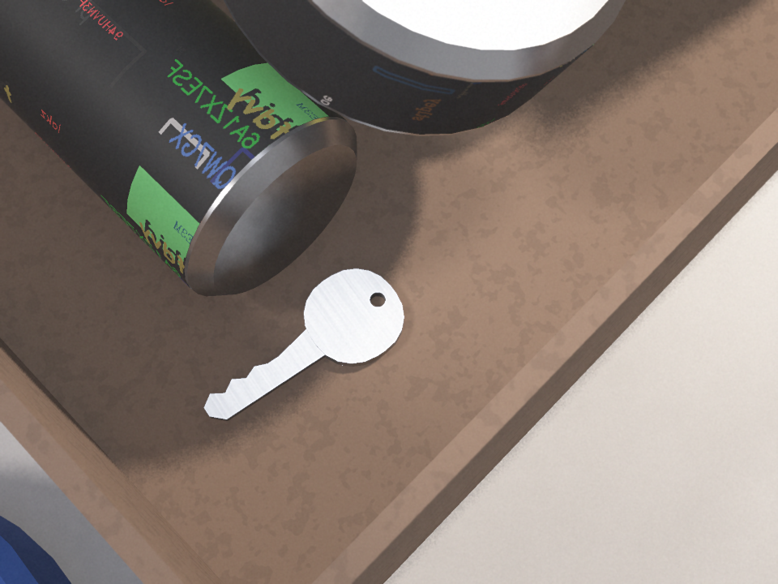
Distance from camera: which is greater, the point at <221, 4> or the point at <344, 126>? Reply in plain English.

Of the point at <221, 4> and the point at <344, 126>, the one farther from the camera is the point at <221, 4>.

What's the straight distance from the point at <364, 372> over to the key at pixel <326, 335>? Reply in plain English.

The 3D distance between the point at <364, 372> and the key at pixel <326, 335> comes to 1.3 cm.

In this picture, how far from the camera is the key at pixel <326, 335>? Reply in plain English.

Judging by eye, the key at pixel <326, 335> is 24.1 cm from the camera.

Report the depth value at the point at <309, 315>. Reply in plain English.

From the lens, the point at <309, 315> is about 24.2 cm away.

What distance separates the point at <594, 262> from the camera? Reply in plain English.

The depth of the point at <594, 262> is 25.1 cm.

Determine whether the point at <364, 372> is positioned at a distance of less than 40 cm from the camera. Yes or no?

Yes.

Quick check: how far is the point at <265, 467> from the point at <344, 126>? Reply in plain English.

The vector from the point at <265, 467> to the point at <344, 126> has a length of 8.2 cm.

